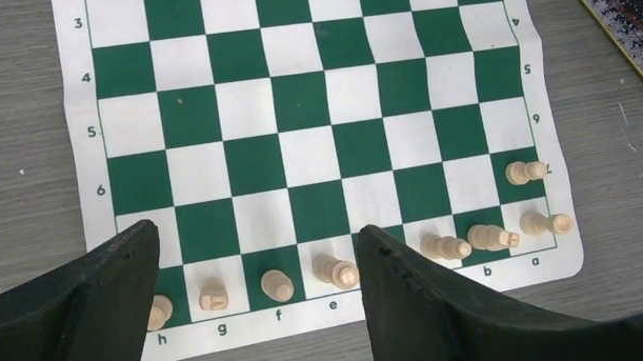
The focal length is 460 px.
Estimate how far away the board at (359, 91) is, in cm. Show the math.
Physical size ≈ 33.3 cm
Opposite edges: (73, 149), (541, 55)
Apparent size = sqrt((541 - 73)^2 + (149 - 55)^2) = 477 px
Distance = focal length * physical size / apparent size = 460 * 33.3 / 477 = 32.1 cm
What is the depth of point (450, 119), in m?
0.319
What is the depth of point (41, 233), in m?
0.278
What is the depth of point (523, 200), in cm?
32.0
